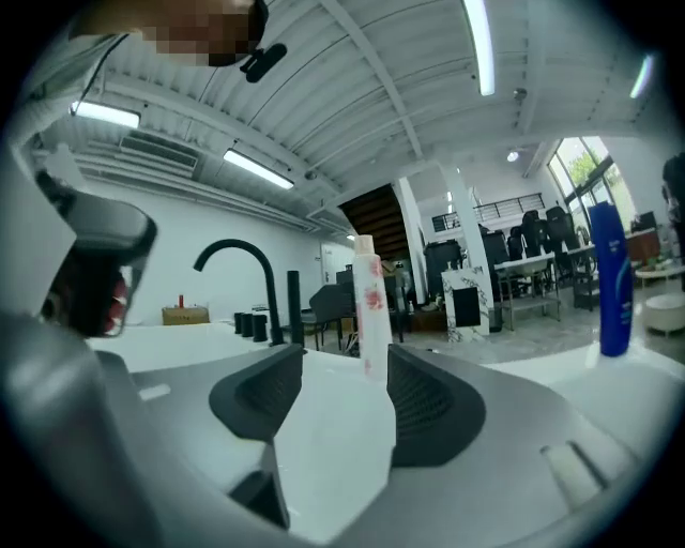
Question: Tell me how far into the scene the spot at (201, 337) sits, measured from the camera. Report lengths in metres. A rough figure will do.
Answer: About 0.5 meters.

Question: Please compute the straight-line distance between the spot at (465, 225) and the spot at (319, 213). Report lengths in metres. A rough figure will do.
Answer: It comes to 3.2 meters.

Question: Find the distance between the spot at (444, 270) and the camera. Report lengths in metres. A rough figure will do.
Answer: Depth: 2.2 meters.

Question: Depth reading at the spot at (448, 339) (metres)? A rough figure will do.
Answer: Roughly 1.6 meters.

Question: Which one is less deep in the scene, the spot at (211, 286) or the spot at (465, 225)?
Answer: It looks like the spot at (465, 225) is nearer.

Question: Okay, the spot at (319, 213) versus the spot at (292, 137): which one's closer to the camera?
Answer: The spot at (292, 137), I think.

